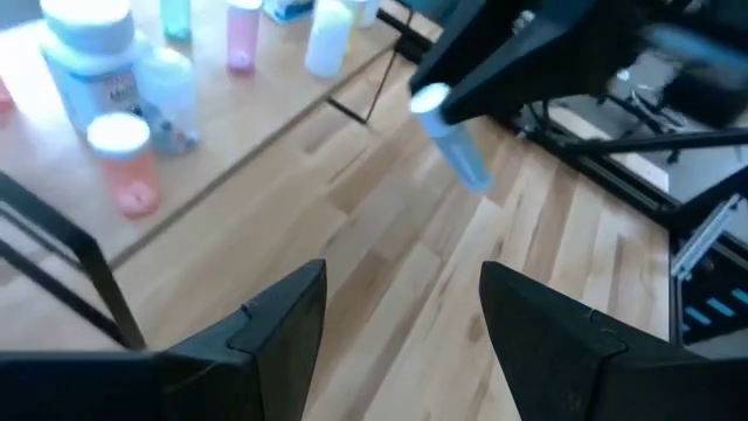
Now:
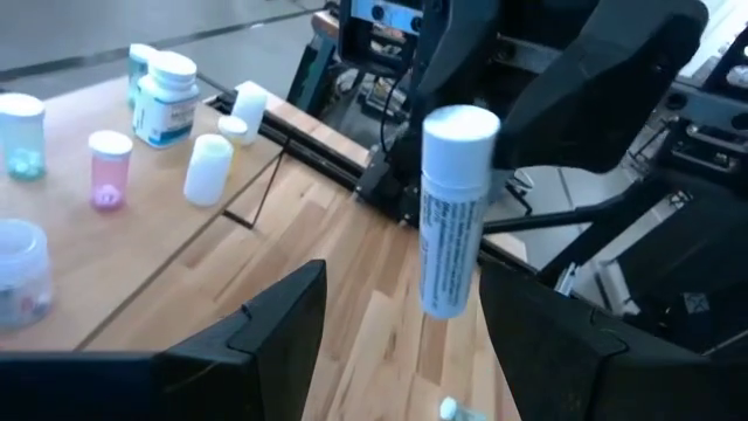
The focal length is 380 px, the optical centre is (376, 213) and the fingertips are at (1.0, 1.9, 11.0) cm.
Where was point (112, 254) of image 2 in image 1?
[244, 110]
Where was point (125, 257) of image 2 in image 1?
[254, 114]
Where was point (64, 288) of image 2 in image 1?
[208, 131]
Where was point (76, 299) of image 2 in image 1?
[215, 142]
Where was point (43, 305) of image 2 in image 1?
[193, 140]
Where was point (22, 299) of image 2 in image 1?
[177, 133]
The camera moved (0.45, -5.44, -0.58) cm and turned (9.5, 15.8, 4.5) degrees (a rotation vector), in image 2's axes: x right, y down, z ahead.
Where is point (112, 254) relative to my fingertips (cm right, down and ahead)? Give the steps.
Match in image 1: (244, 110)
Lens distortion: small
Without the rotation = (244, 110) rotated by (-9.5, -15.8, -4.5) degrees = (110, 181)
Disparity in y = 181 - 254 = -73 px
Pixels from centre = 181 - 213 = -32 px
Depth = (focal length · move down - pixels from centre · move ahead) / disparity = (380 · (-5.44) - (-32) · (-0.58)) / (-73) = (-2067.2 - 18.56) / (-73) = -2085.76 / (-73) = 28.6 cm
Right of the camera ≈ -20.1 cm
Down from the camera ≈ 3.1 cm
Offset = (right, down, depth) - fingertips = (-20.1, 3.1, 28.6) - (1.0, 1.9, 11.0) = (-21.1, 1.2, 17.6) cm
Between the fingers? no
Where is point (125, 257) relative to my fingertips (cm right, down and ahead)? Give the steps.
Match in image 1: (254, 114)
Lens distortion: small
Without the rotation = (254, 114) rotated by (-9.5, -15.8, -4.5) degrees = (123, 185)
Disparity in y = 185 - 257 = -72 px
Pixels from centre = 185 - 213 = -28 px
Depth = (focal length · move down - pixels from centre · move ahead) / disparity = (380 · (-5.44) - (-28) · (-0.58)) / (-72) = (-2067.2 - 16.24) / (-72) = -2083.44 / (-72) = 28.9 cm
Right of the camera ≈ -19.3 cm
Down from the camera ≈ 3.4 cm
Offset = (right, down, depth) - fingertips = (-19.3, 3.4, 28.9) - (1.0, 1.9, 11.0) = (-20.3, 1.5, 17.9) cm
Between the fingers? no
